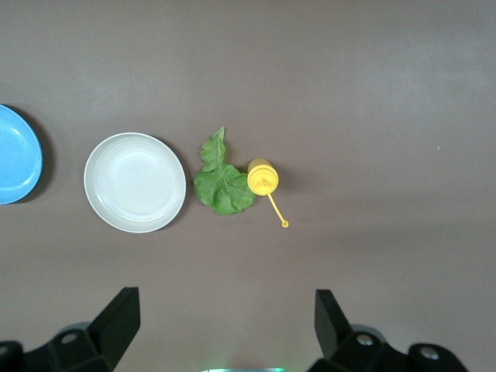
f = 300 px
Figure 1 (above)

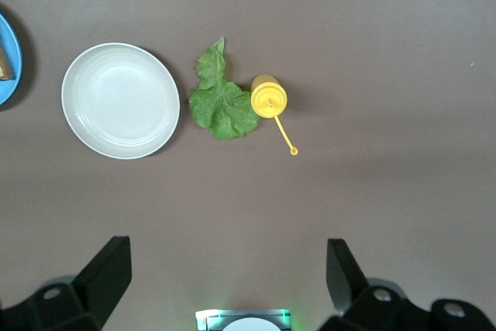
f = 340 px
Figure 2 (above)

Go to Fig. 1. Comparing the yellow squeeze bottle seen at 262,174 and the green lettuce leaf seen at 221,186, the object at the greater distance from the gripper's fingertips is the green lettuce leaf.
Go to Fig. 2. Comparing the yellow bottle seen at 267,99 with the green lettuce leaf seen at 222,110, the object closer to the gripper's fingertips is the yellow bottle.
